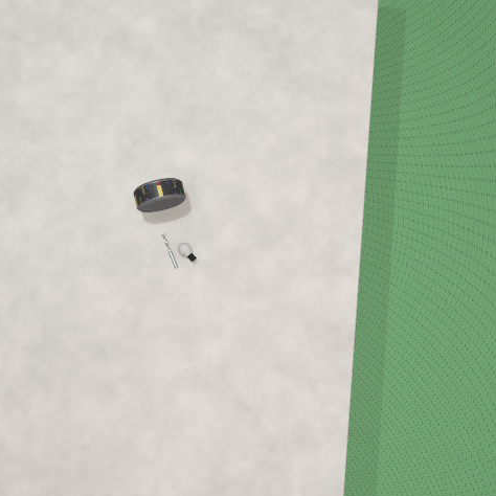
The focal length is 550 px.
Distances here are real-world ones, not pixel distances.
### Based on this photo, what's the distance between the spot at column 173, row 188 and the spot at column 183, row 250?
~11 centimetres.

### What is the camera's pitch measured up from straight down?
~8 deg.

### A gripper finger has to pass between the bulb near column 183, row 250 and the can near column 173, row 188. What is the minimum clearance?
~7 centimetres.

